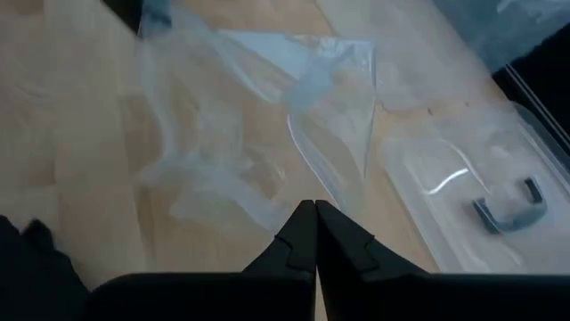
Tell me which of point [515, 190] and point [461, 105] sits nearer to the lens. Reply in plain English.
Should be point [515, 190].

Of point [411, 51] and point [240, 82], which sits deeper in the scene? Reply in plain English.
Point [411, 51] is further.

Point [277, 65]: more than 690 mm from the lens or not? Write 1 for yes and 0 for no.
0

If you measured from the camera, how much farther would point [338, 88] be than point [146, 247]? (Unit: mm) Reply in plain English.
The gap is 122 mm.

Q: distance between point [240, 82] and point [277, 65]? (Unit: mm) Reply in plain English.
About 47 mm, straight-line.

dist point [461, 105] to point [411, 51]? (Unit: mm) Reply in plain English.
Approximately 95 mm.

